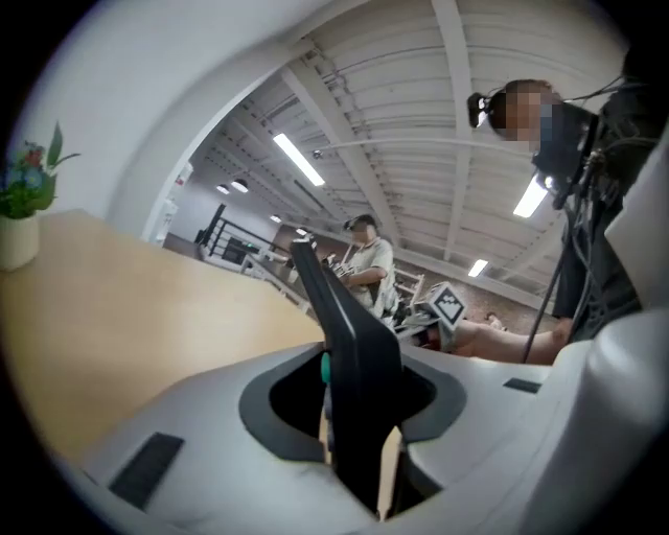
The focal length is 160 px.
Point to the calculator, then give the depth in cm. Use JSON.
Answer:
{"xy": [350, 344], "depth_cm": 7.4}

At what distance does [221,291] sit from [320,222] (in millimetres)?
4421

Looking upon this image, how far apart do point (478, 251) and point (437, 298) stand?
390.3 cm

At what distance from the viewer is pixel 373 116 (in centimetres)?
157.0

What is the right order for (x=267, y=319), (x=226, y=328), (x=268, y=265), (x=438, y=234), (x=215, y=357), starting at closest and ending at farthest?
1. (x=215, y=357)
2. (x=226, y=328)
3. (x=267, y=319)
4. (x=268, y=265)
5. (x=438, y=234)

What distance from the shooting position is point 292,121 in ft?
6.685

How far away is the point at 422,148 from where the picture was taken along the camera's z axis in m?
1.704

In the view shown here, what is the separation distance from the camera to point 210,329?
0.263 metres

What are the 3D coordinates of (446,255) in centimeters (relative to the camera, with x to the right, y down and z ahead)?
(246.2, -16.4, 350.0)

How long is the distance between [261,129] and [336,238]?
330.8 centimetres

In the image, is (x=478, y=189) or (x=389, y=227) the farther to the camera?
(x=389, y=227)

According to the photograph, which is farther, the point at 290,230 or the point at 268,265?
the point at 290,230

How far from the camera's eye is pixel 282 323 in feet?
1.603

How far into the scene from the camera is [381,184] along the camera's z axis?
111.54 inches

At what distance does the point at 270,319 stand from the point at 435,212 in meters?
3.247

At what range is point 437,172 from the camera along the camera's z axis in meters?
1.940

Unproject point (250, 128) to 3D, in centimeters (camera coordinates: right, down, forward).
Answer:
(-183.6, -257.0, 218.6)

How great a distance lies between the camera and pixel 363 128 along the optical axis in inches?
71.29
